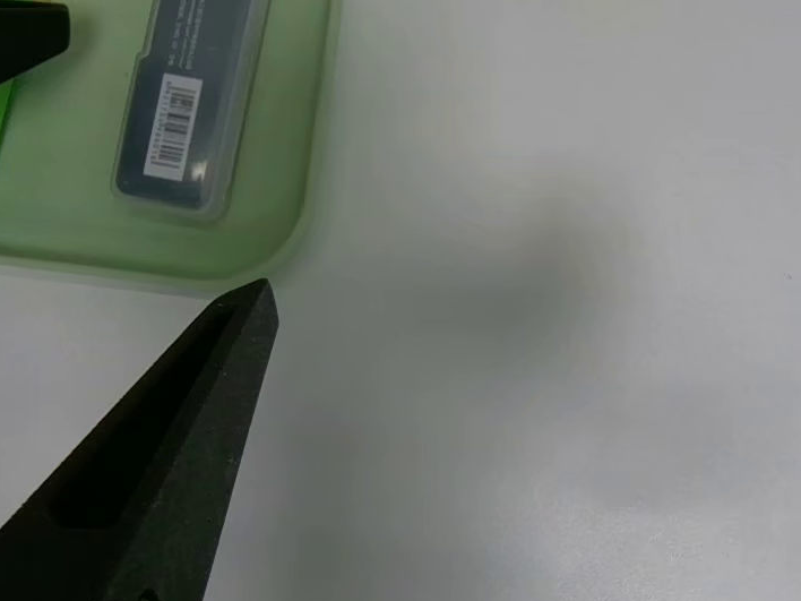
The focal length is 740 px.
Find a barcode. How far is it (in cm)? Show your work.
Position in the image: (175, 112)
Edges: (162, 177), (182, 76)
Size in pixels = sqrt((182 - 162)**2 + (177 - 76)**2) = 103 px
Actual size ~ 3.4 cm
Distance from the camera = focal length * actual size / size in pixels = 740 * 3.4 / 103 = 24.4 cm
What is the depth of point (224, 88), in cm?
23.9
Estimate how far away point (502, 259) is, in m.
0.255
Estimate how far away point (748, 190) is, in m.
0.256
